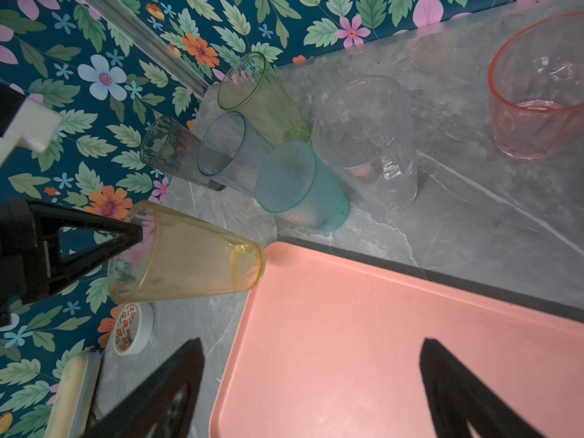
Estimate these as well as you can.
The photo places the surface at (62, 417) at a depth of 502 mm.
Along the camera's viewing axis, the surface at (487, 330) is 217 mm out.
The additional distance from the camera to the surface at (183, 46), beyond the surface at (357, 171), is 414 mm.
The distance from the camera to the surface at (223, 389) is 356 mm.
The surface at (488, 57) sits 285 mm from the camera.
